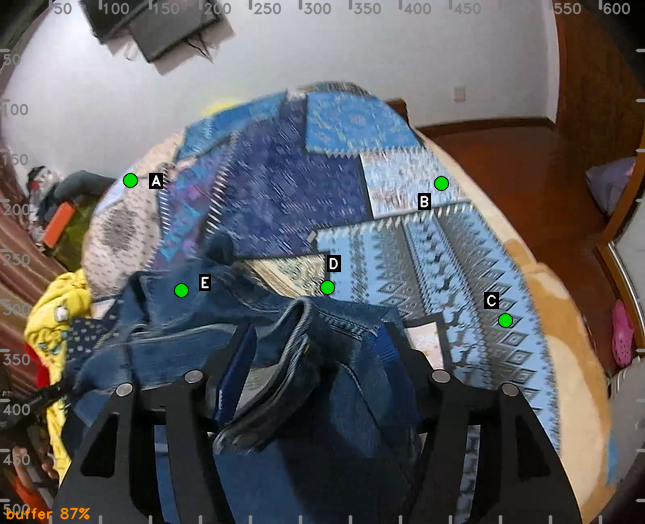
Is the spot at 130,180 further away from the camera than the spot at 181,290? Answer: yep
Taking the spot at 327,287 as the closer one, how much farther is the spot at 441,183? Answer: 4 centimetres
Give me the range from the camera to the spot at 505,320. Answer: 15 centimetres
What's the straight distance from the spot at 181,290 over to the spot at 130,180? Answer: 47 centimetres
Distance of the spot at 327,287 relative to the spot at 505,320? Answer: 17 centimetres
